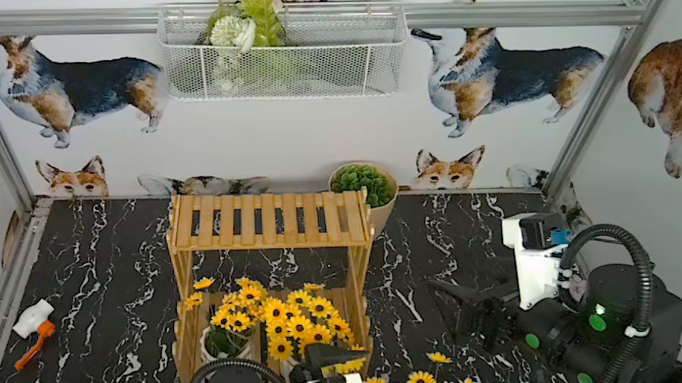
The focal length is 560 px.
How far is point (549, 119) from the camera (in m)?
1.147
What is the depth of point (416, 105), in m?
1.110
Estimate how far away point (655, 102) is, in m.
0.964
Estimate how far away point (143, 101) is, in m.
1.091
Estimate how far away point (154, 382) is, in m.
0.961
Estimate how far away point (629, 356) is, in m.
0.447
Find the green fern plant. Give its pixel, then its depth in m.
(250, 20), 0.833 m
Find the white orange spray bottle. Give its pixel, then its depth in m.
(36, 321), 1.006 m
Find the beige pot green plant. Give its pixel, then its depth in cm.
(380, 185), 111.0 cm
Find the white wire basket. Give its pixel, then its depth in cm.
(359, 54), 87.0 cm
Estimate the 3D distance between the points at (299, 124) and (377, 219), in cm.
25.1
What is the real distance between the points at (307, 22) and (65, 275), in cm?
66.6
